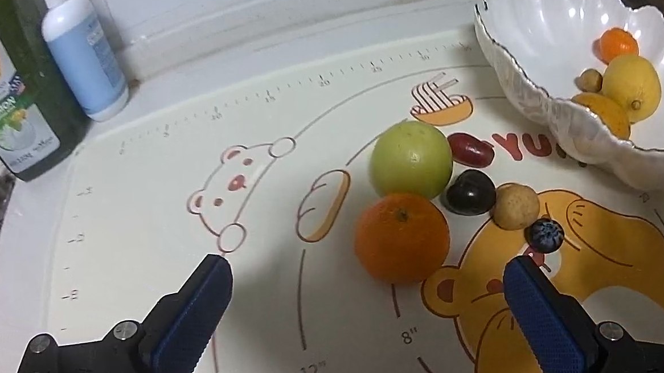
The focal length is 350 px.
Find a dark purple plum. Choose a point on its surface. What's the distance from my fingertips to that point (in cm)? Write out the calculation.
Where the fingertips would meet: pixel (365, 251), depth: about 13.1 cm
Dark purple plum: pixel (470, 193), depth: about 18.7 cm
Ahead = object depth - fingertip depth = 18.7 - 13.1 = 5.6 cm
Right of the fingertips: about 5.8 cm
Down from the fingertips: about -1.6 cm
Distance = sqrt(ahead^2 + right^2 + down^2) = sqrt(5.6^2 + 5.8^2 + (-1.6)^2) = 8.2 cm
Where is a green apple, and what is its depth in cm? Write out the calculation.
Location: (410, 159)
Opposite edges: (369, 156), (453, 162)
Size in the image = sqrt((453 - 369)^2 + (162 - 156)^2) = 84 px
Physical size: about 4.7 cm
Distance = focal length * physical size / size in the image = 350 * 4.7 / 84 = 19.6 cm
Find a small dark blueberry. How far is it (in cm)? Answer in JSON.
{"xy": [544, 233], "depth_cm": 17.3}
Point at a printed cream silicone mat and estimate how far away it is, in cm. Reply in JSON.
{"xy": [154, 205], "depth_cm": 21.9}
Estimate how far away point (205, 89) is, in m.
0.311
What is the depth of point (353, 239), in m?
0.196
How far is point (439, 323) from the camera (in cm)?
15.9
